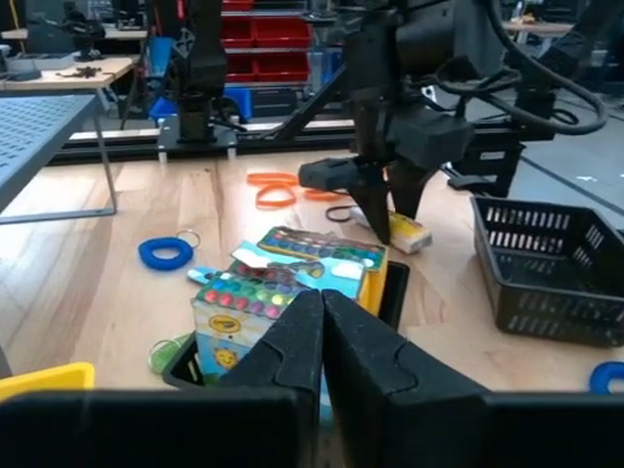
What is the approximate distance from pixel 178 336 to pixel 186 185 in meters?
0.301

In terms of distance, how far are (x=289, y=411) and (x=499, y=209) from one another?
43.7cm

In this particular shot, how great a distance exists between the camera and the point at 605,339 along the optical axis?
12.44 inches

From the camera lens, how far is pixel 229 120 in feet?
2.588

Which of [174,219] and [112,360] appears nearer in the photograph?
[112,360]

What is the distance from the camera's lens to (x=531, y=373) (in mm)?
300

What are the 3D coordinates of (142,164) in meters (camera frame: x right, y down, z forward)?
(-0.264, -0.108, 0.638)

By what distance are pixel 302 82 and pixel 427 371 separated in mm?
4429

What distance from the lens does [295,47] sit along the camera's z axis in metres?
4.091

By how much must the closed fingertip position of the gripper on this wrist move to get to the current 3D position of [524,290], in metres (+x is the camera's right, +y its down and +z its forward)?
(0.146, 0.020, 0.194)

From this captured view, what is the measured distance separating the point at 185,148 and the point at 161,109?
4.500 feet

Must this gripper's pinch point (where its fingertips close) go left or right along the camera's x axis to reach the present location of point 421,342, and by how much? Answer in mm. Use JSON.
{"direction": "right", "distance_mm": 80}

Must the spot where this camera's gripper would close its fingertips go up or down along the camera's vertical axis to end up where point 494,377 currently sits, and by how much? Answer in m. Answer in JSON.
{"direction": "down", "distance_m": 0.079}

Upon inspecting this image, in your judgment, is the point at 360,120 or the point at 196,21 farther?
the point at 196,21

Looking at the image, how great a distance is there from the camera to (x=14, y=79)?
5.155 feet

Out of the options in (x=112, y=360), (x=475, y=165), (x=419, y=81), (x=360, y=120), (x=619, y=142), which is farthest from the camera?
(x=619, y=142)

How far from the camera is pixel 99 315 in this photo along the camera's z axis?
0.334 meters

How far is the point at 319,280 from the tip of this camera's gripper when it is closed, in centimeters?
10.2

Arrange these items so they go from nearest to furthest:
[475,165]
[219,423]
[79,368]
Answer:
[219,423], [79,368], [475,165]

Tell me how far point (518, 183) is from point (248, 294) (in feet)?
10.007

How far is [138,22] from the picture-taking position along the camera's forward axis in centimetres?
353.9

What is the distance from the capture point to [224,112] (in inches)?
31.55

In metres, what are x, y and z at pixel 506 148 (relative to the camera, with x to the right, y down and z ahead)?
(0.348, -0.153, 0.781)

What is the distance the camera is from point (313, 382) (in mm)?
63

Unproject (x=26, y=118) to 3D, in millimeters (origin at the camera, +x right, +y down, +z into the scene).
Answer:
(-248, -100, 348)

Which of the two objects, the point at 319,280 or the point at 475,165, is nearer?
the point at 319,280

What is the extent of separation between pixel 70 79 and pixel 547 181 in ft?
9.494
